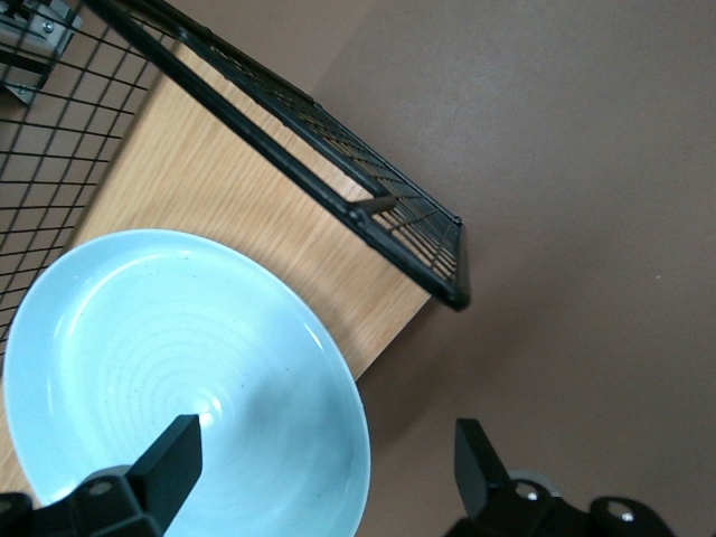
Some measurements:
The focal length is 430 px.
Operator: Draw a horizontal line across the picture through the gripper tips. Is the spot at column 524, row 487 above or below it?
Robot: Below
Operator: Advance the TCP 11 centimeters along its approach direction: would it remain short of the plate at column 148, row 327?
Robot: No
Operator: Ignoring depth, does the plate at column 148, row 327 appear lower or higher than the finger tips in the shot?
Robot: Higher
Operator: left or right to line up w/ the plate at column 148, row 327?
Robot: Left
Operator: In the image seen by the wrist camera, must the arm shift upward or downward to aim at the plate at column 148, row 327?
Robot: Up
